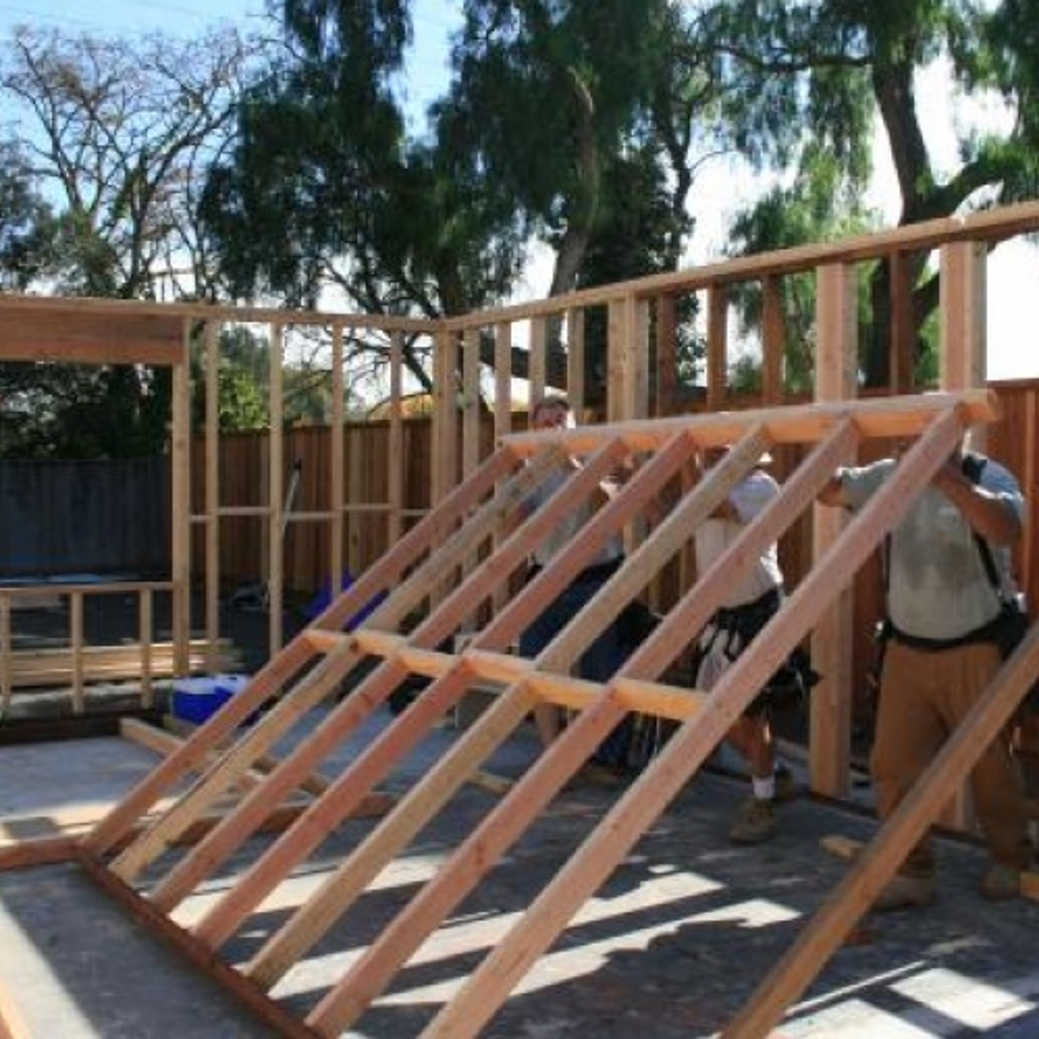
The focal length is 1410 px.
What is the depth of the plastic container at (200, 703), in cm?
789.1
